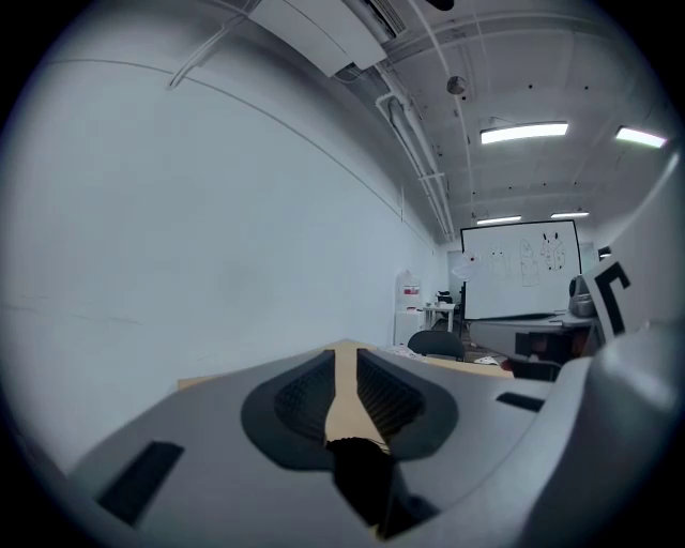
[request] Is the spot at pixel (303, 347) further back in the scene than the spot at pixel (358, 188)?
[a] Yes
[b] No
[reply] [b] No
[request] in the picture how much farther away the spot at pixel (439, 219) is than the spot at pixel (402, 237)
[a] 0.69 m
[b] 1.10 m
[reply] [b] 1.10 m
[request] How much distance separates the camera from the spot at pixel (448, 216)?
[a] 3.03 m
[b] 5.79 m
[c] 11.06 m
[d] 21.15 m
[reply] [a] 3.03 m
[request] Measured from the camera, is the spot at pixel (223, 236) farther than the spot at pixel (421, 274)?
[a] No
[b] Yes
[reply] [a] No
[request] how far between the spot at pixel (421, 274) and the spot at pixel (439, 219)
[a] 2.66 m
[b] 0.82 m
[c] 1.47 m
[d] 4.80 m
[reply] [c] 1.47 m
